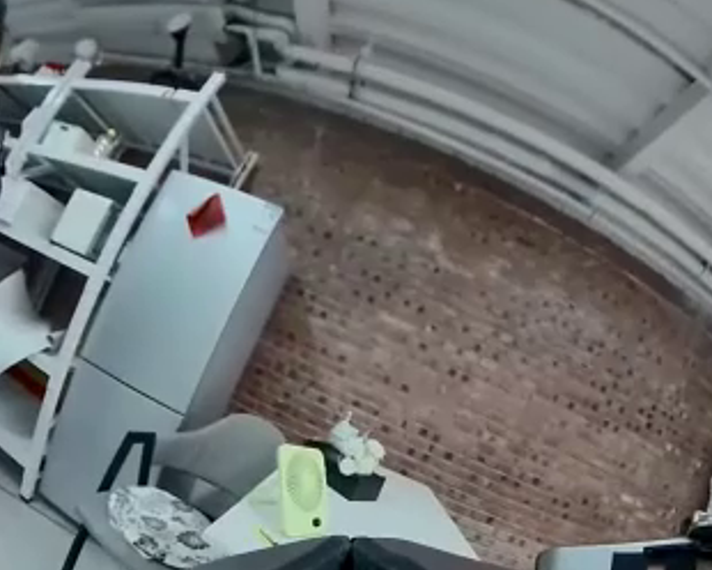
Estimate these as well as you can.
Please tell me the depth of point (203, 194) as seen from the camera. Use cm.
134.2
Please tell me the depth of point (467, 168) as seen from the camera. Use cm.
216.5
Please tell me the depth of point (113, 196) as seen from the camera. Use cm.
163.1
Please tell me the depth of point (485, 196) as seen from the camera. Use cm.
211.1
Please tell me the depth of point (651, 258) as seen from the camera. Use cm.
198.2
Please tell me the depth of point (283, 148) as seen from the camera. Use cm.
215.2
